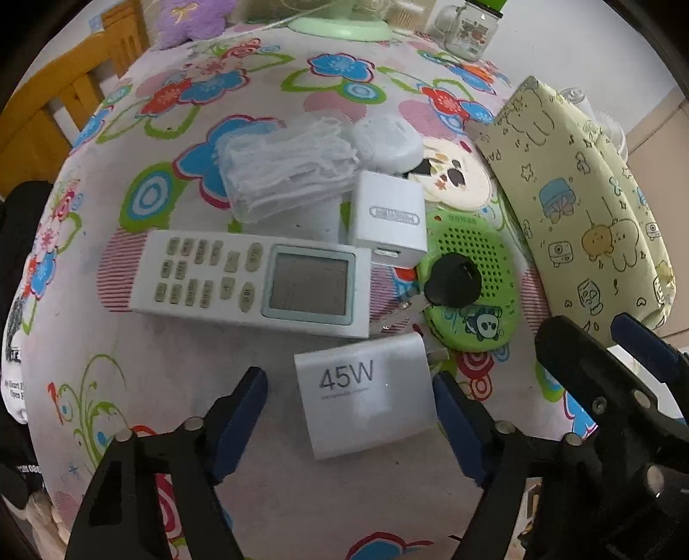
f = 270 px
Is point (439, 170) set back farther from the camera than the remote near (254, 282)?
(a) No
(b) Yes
b
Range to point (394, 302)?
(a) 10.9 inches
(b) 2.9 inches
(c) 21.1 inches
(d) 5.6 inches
d
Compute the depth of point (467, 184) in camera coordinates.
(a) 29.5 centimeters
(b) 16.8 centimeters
b
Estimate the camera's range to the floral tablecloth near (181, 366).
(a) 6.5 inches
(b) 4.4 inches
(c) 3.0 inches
b
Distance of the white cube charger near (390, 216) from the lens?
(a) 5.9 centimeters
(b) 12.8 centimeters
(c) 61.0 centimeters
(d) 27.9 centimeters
b
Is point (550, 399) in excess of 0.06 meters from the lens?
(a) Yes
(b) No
a
